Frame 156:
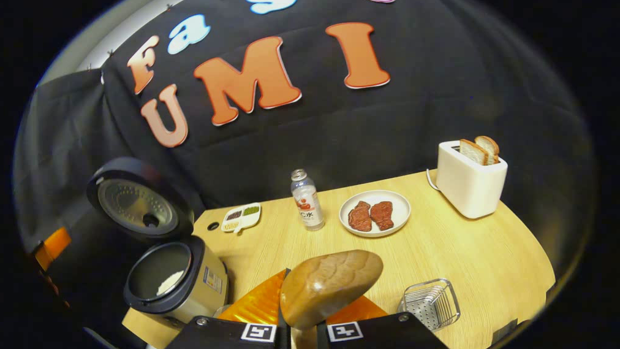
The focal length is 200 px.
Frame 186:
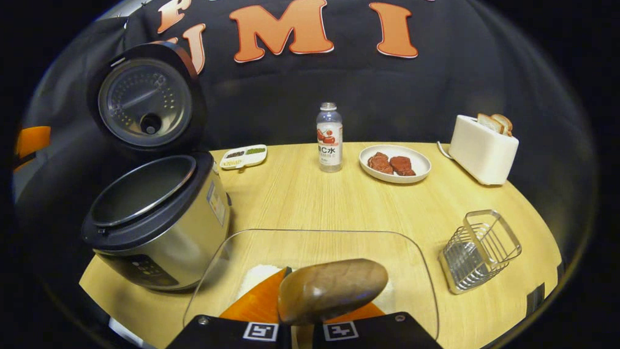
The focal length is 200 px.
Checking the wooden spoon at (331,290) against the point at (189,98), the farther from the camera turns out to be the point at (189,98).
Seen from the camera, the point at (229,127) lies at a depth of 30 inches.
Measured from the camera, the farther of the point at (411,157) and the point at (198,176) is the point at (411,157).
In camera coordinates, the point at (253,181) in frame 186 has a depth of 21 inches.
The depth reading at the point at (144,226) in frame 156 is 12 inches.
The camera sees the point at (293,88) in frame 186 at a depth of 26 inches.
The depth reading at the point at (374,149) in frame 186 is 23 inches.
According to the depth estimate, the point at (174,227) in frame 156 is 13 inches from the camera.
